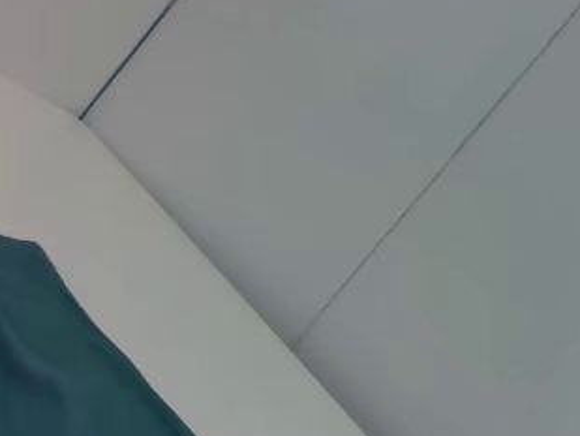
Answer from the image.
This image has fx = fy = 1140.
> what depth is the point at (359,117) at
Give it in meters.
1.152 meters.
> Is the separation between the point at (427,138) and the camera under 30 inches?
No.
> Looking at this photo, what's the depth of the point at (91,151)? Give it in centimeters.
119.4 centimeters.
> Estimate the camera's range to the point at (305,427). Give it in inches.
34.8 inches.
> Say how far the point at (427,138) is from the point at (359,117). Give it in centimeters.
8.0 centimeters.
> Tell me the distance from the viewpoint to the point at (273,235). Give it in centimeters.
116.3 centimeters.
